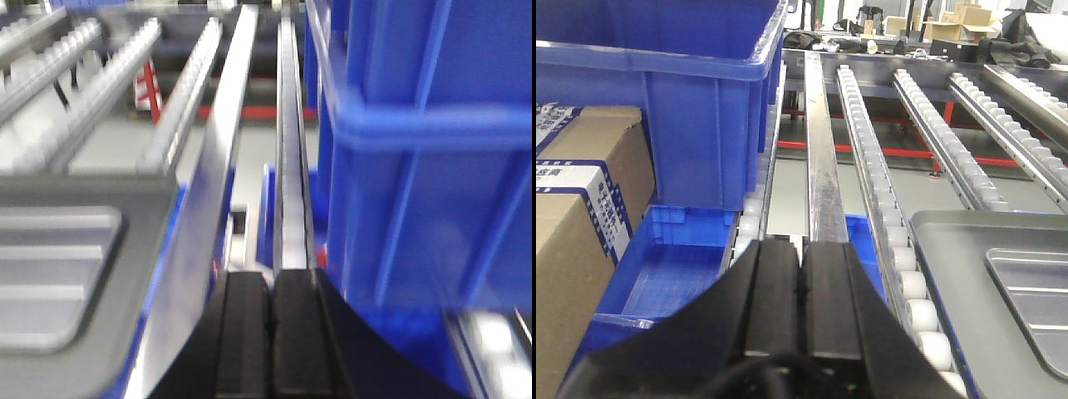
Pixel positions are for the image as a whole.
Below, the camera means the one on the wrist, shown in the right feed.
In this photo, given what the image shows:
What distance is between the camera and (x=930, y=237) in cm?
44.7

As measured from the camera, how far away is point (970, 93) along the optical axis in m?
0.946

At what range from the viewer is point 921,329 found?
1.183 feet

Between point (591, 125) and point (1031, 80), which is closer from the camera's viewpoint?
point (591, 125)

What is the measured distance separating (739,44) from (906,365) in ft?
2.551

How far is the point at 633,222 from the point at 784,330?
0.348 meters

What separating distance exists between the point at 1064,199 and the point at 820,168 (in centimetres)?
33.0

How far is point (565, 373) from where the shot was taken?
282mm

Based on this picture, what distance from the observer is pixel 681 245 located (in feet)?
3.873

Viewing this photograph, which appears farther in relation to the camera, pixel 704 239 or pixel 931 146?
pixel 704 239

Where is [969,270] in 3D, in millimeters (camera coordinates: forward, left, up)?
(408, -175, -89)

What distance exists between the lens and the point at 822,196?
0.493 metres

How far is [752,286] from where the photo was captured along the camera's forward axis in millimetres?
93

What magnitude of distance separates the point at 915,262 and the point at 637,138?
0.970 feet

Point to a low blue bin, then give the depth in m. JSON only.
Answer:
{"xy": [670, 266], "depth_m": 1.144}

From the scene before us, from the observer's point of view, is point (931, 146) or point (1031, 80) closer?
point (931, 146)

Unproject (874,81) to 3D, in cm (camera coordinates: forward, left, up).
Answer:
(104.4, -20.9, 25.3)

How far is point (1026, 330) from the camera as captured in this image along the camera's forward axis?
0.346 meters
